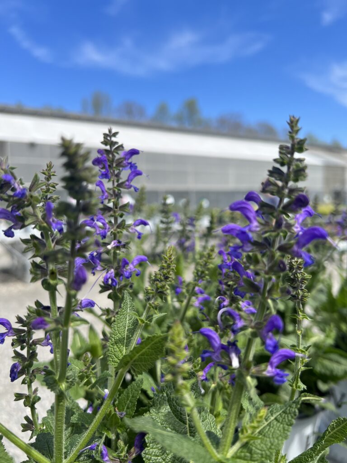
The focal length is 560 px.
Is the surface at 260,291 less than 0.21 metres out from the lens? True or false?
False

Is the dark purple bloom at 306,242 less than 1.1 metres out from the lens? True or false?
True

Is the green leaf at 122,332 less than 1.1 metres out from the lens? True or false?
True

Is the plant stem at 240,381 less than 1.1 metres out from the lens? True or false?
True

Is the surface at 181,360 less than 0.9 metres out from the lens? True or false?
True

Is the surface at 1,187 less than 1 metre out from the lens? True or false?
True

